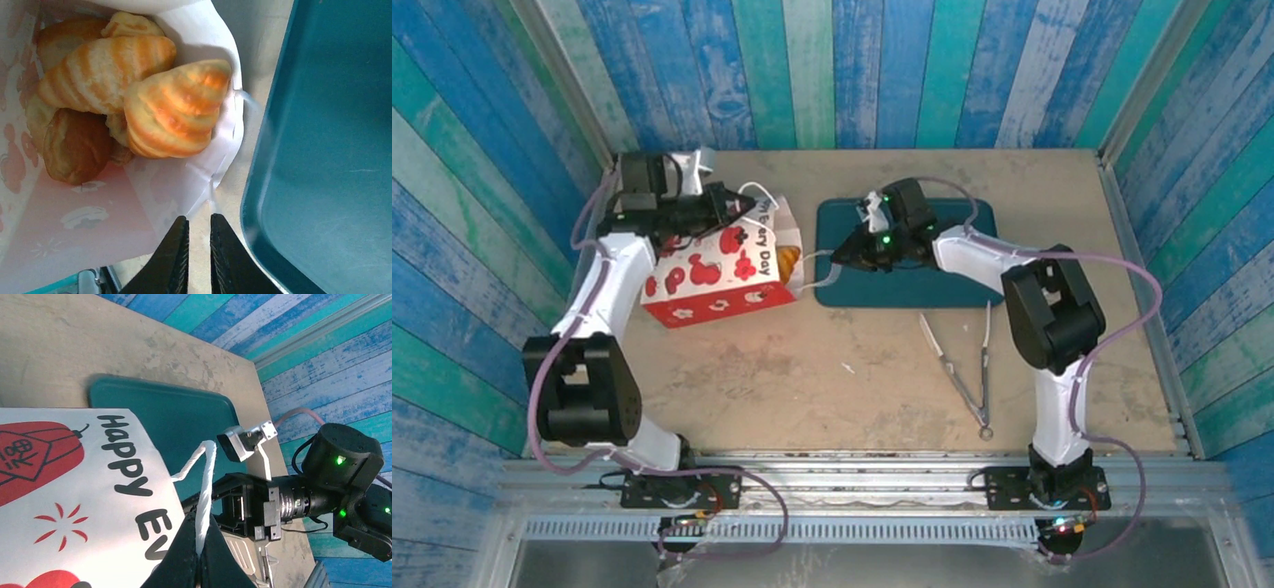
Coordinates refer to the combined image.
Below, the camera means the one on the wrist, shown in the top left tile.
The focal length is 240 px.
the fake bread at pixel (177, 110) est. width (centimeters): 6.4
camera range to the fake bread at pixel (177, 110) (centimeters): 14.7
